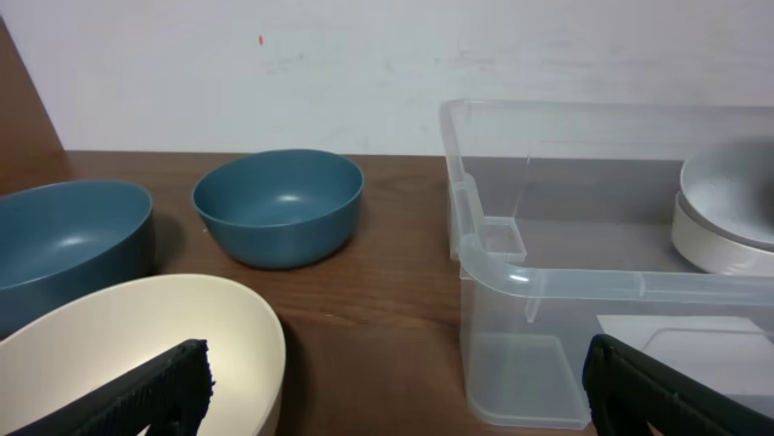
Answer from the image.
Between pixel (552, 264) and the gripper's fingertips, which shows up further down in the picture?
In the picture, the gripper's fingertips appear further down.
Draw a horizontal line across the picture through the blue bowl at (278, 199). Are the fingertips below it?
Yes.
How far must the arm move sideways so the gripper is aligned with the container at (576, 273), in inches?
About 3.2 in to the right.
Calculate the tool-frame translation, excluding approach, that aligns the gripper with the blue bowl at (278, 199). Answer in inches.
Move the gripper 5.2 in to the left and 4.4 in down.
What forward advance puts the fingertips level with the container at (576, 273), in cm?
7.3 cm more.
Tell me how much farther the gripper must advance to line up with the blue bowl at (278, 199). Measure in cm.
About 36.0 cm, forward only.
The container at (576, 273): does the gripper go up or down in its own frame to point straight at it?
For pointing at the container at (576, 273), the required vertical shift in the end effector's frame is down.
